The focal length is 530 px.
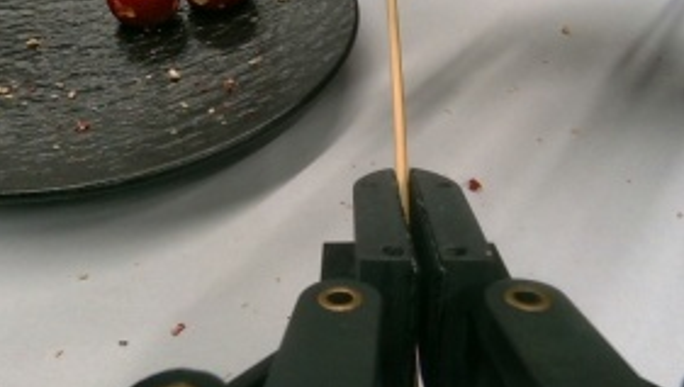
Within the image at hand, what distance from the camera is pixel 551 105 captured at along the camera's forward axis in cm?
21.5

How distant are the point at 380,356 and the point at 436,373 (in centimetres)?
2.1

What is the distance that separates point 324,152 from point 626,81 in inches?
5.49

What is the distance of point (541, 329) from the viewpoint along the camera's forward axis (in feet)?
0.206

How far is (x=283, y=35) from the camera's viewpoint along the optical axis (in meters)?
0.216

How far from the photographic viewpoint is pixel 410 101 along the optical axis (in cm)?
21.4

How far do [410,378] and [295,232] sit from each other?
9.3 cm

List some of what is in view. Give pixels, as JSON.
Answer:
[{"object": "single wooden skewer", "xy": [395, 76]}]

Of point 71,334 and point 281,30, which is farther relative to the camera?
point 281,30

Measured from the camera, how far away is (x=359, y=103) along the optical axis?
0.696 ft

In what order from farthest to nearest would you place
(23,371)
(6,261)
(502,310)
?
1. (6,261)
2. (23,371)
3. (502,310)

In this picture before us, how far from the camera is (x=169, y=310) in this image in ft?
0.487

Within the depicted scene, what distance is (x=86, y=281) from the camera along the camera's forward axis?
0.504ft

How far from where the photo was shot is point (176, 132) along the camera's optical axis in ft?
0.564

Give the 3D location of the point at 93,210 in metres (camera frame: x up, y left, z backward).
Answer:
(-0.005, 0.080, -0.171)

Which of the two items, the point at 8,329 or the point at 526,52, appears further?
the point at 526,52

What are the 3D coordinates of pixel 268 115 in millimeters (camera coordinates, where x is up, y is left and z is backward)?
(25, 23, -170)

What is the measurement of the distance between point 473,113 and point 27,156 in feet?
0.517
